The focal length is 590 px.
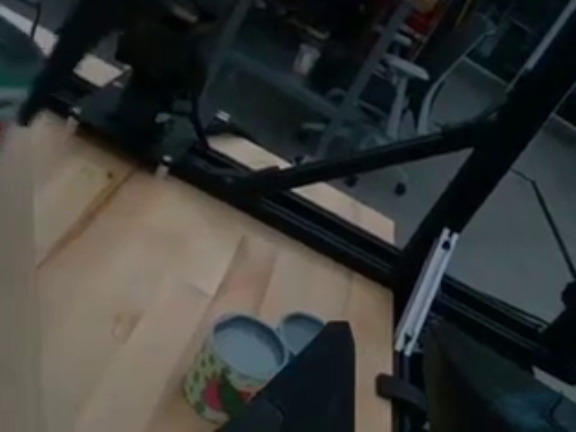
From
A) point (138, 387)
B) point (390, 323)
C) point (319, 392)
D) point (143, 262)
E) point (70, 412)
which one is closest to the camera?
point (319, 392)

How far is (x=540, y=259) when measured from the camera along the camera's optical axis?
11.217 ft

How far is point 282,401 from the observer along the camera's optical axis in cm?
7.1

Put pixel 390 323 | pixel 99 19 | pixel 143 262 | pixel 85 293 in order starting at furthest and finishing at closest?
pixel 390 323, pixel 143 262, pixel 85 293, pixel 99 19

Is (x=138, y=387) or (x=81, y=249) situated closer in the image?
(x=138, y=387)

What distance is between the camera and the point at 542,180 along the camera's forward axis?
4.693 metres

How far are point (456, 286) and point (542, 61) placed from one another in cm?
30.5

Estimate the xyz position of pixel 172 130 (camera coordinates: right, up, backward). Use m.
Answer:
(-0.135, 0.100, -0.729)

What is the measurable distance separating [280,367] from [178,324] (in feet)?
0.365

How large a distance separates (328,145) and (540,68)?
2.427 m

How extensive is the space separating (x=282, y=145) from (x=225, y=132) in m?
2.106

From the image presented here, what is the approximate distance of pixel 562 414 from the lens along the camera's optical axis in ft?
0.219

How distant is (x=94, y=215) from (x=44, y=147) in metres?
0.106

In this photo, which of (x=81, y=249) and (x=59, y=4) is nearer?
(x=81, y=249)

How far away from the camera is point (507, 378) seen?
77 mm

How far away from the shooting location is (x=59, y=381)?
414 millimetres

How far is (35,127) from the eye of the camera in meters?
0.648

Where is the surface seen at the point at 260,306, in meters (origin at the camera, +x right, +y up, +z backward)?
(-0.026, -0.089, -0.582)

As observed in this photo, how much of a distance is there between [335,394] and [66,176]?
0.577 m

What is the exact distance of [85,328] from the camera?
0.464 metres

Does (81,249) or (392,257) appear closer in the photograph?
(81,249)

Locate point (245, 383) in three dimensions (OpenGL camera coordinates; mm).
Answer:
(-30, -121, -425)

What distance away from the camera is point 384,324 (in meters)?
0.658
